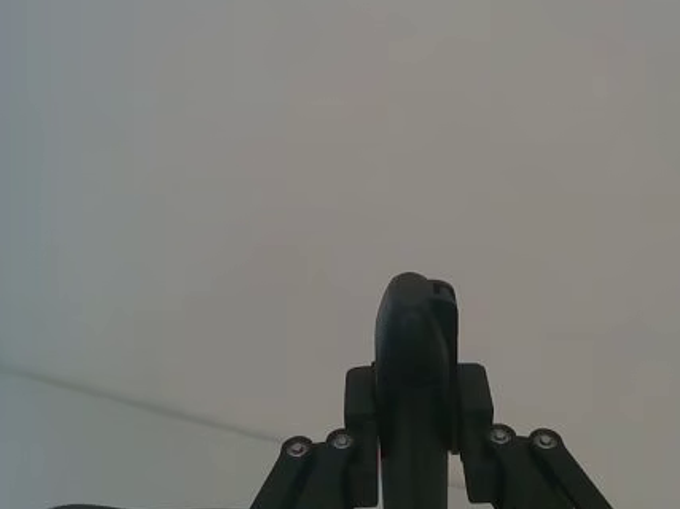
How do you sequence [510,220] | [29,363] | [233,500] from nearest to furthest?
[510,220], [233,500], [29,363]

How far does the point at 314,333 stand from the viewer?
0.63 m

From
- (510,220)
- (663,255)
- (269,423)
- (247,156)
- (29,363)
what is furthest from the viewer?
(29,363)

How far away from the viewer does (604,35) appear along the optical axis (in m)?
0.45

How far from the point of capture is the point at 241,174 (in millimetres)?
632

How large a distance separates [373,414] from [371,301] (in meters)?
0.43

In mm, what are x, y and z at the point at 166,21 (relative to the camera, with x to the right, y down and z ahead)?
(-169, -229, 634)

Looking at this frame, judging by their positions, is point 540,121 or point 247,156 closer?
point 540,121

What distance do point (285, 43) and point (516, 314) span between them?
31.7 cm

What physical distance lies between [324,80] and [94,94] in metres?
0.29

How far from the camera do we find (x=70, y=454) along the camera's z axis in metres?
0.66

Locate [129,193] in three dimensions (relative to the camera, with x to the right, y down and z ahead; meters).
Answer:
(-0.231, -0.067, 0.713)

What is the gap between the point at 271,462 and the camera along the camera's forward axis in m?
0.63

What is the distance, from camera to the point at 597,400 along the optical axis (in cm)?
50.6

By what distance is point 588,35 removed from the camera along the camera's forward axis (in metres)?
0.45

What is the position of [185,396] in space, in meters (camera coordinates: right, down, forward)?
(-0.179, 0.167, 0.743)

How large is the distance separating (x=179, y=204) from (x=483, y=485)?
0.58m

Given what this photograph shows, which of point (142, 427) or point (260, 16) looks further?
point (142, 427)

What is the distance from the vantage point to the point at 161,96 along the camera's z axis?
66.0 cm

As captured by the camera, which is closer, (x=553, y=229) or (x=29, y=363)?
(x=553, y=229)

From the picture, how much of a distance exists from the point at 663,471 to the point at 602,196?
23.7 cm

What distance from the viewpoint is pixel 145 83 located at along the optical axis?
0.67m

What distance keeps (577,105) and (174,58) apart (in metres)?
0.39
